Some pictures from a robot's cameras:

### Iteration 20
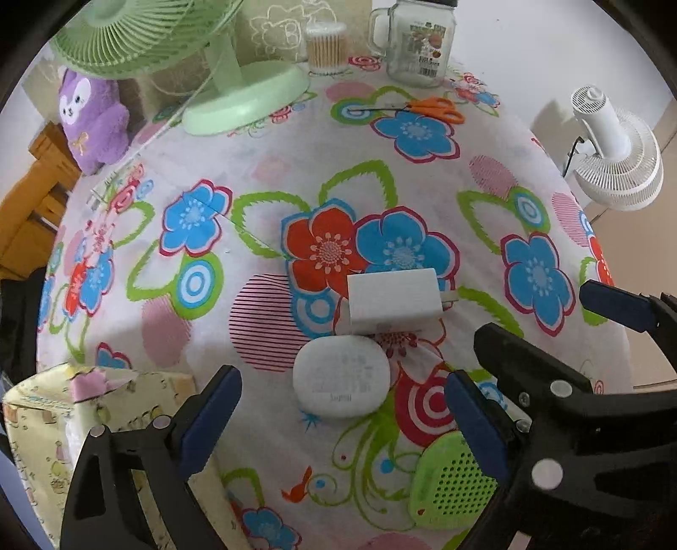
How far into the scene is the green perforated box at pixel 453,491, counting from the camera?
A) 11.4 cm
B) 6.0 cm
A
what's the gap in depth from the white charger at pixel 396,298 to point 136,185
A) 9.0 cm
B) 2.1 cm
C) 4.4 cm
A
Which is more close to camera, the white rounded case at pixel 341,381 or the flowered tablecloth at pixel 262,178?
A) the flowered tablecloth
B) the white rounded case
B

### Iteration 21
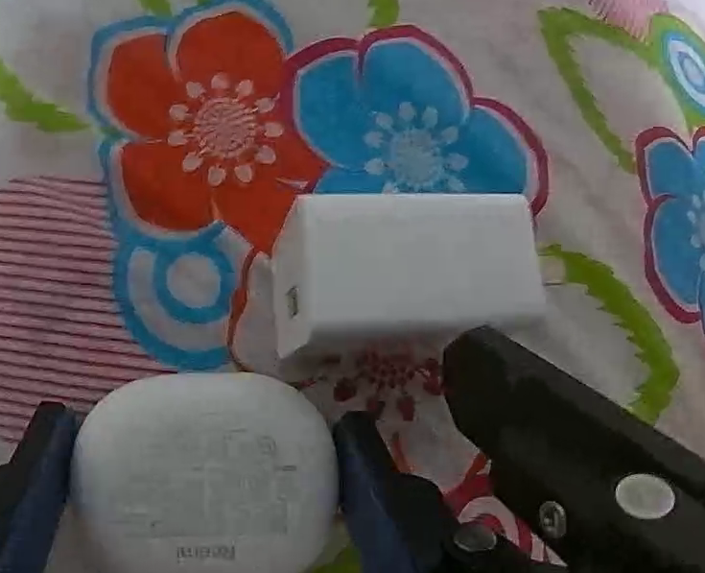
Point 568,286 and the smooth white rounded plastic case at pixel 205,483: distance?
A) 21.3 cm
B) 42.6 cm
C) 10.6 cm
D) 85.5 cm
C
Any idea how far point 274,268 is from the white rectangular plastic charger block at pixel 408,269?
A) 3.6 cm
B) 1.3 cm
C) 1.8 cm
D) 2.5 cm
A

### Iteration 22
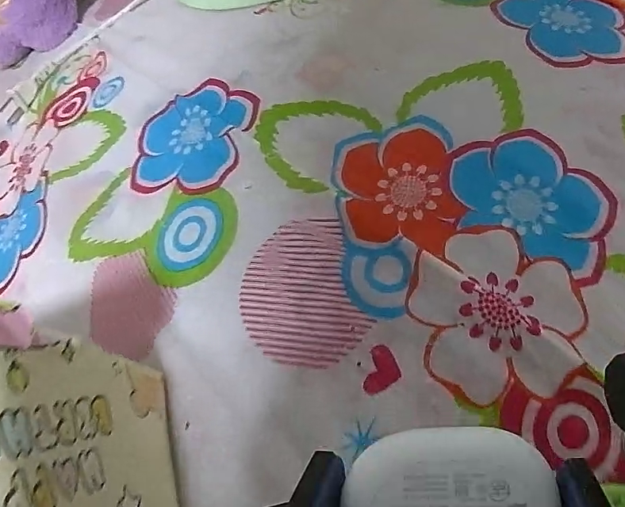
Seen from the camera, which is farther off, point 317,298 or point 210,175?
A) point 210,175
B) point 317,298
A
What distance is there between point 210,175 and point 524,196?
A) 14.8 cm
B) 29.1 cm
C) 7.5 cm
A
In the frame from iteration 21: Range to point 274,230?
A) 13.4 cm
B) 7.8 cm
A
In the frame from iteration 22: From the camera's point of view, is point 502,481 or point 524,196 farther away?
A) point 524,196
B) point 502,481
A
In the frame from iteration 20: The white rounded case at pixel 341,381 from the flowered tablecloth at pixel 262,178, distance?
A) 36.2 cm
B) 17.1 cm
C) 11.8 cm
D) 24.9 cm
B
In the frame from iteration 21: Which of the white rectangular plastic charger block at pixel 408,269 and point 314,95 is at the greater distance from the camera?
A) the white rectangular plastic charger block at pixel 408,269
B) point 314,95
B
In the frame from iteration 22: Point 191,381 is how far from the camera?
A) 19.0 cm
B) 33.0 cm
A
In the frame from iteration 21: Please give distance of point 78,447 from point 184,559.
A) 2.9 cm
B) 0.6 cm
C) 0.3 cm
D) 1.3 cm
A
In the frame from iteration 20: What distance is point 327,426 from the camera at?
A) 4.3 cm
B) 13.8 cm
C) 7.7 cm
B
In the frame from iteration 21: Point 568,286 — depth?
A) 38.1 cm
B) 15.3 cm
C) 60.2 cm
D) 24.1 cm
B
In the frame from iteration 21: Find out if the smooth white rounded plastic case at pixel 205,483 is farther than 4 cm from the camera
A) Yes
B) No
A
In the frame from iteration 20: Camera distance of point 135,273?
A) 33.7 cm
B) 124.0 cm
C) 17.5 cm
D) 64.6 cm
C
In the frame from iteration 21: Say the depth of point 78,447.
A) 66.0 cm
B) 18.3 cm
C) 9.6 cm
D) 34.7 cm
C
